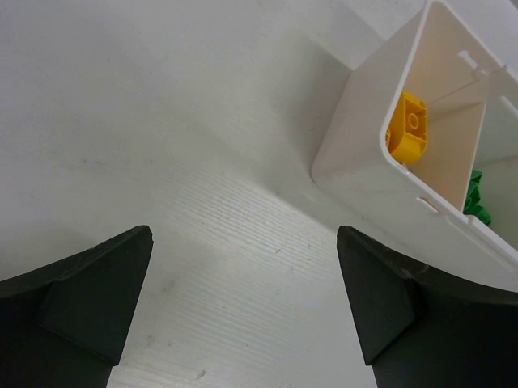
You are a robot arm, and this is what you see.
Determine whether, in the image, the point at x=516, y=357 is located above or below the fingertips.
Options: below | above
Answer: below
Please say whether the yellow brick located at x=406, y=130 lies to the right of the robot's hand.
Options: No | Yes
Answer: Yes
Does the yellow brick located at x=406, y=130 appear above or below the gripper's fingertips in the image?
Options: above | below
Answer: above
